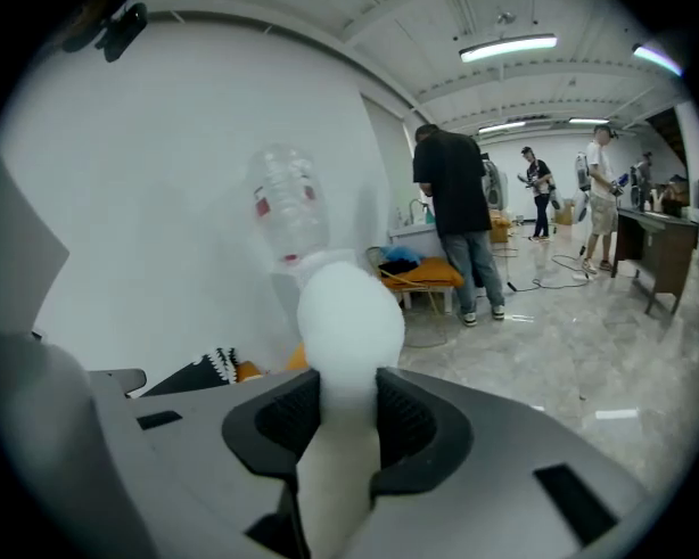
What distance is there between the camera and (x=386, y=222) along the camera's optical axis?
1.55m

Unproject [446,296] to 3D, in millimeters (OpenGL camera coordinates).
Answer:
(894, -156, -1463)

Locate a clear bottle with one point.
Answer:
(287, 210)

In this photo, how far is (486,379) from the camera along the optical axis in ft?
2.49

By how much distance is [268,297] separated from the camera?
2.576 ft

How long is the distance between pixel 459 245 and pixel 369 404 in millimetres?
1246

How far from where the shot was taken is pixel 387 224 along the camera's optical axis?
1.56 meters

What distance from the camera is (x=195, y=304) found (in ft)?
1.82

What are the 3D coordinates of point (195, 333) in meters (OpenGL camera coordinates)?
(-0.624, -0.216, -0.545)

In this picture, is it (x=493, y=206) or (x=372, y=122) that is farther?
(x=372, y=122)

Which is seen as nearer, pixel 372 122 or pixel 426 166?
pixel 426 166

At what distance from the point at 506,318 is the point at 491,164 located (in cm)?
130.7

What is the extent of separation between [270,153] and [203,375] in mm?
913

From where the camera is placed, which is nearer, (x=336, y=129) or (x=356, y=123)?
(x=336, y=129)

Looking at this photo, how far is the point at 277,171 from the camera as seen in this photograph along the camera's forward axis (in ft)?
1.90

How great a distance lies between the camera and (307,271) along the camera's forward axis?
619 mm

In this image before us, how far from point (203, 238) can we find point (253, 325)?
438mm

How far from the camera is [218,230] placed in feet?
2.02
